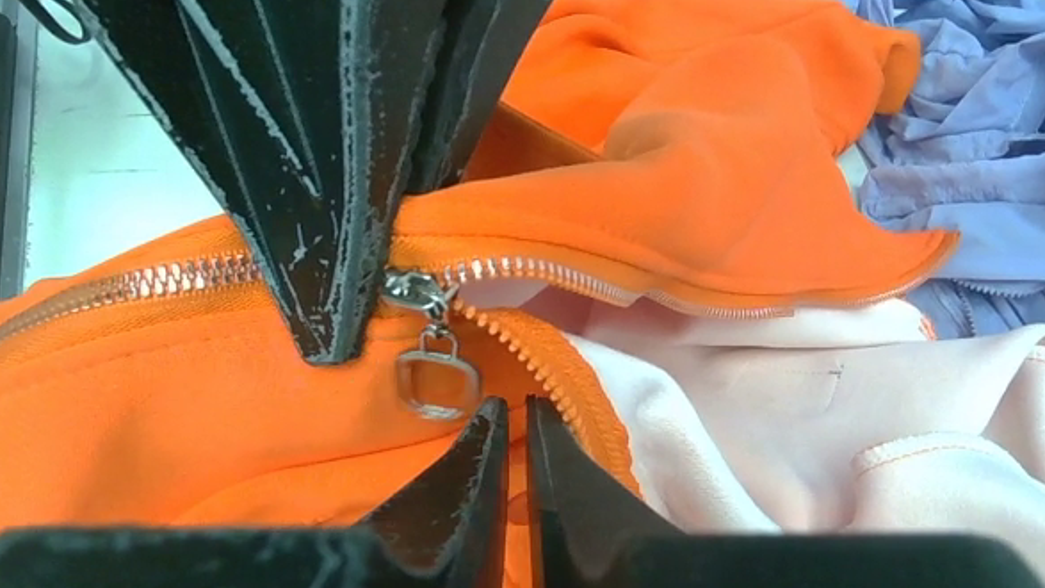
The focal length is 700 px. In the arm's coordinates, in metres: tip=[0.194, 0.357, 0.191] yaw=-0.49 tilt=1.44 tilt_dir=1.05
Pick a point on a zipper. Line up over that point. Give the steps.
Zipper: pixel (130, 289)
Going straight down, the gripper lands at: (517, 413)
Error right in the picture: about -0.079 m
Error up in the picture: about 0.014 m
Picture right, in the arm's axes = (cos(yaw), sin(yaw)) = (cos(-0.49), sin(-0.49)) = (0.882, -0.471)
Picture up, in the arm's axes = (-sin(yaw), cos(yaw)) = (0.471, 0.882)
Move = error right * picture right + error up * picture up = -0.079 * (0.882, -0.471) + 0.014 * (0.471, 0.882) = (-0.063, 0.050) m
Goal = tip + move = (0.194, 0.357) + (-0.063, 0.050) = (0.131, 0.407) m
Length of the move = sqrt((-0.063)^2 + 0.050^2) = 0.080 m
Lined up to begin with (within 0.02 m)? 0.080 >= 0.02, so no
